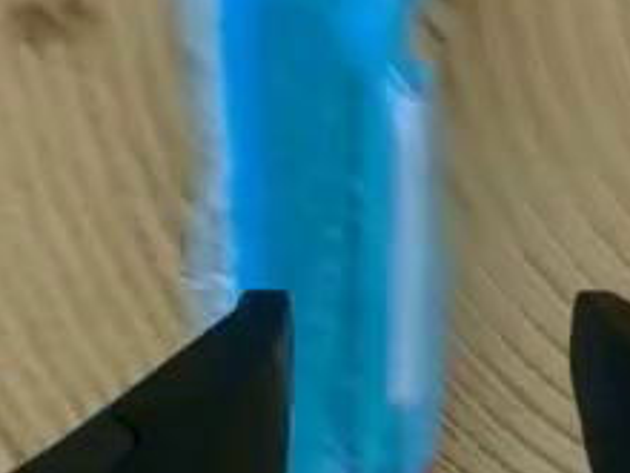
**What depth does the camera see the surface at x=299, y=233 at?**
12.6 cm

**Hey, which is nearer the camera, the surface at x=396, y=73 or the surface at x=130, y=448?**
the surface at x=130, y=448

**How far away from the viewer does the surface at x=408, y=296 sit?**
12.9 cm

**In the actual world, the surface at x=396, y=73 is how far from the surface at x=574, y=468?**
7.1 cm

